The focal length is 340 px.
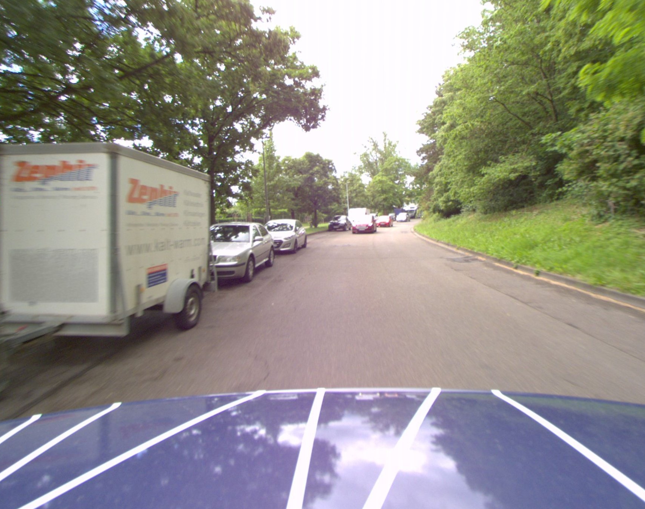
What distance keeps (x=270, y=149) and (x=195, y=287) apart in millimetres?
21487

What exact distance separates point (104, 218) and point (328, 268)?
26.2ft

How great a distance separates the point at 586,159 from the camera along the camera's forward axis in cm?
893

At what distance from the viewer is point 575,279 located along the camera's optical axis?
698 centimetres

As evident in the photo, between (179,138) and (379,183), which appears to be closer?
(179,138)

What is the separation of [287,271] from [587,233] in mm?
8603

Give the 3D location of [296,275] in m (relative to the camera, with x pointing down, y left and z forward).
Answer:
(0.59, 0.77, 9.82)

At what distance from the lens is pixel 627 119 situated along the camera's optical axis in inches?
310

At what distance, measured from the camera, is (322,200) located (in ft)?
122

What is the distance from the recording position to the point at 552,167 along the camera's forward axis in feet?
48.3

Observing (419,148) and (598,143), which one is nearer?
(598,143)

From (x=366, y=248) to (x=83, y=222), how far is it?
567 inches

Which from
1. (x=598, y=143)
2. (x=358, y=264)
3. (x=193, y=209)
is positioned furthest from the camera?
(x=358, y=264)

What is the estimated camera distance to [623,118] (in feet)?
25.4

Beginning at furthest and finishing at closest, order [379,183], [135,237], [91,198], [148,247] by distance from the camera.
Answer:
[379,183], [148,247], [135,237], [91,198]

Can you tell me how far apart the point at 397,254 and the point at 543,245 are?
5.35m

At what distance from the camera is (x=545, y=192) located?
55.0 ft

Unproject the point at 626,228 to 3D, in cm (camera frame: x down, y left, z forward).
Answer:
(-66, -761, 853)

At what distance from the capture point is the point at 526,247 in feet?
32.5

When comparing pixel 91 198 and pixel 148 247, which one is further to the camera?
pixel 148 247

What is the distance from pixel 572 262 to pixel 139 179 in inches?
336

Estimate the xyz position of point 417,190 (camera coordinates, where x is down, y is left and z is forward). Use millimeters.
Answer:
(-15190, -22111, 78874)

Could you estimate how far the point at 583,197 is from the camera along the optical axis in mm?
12522
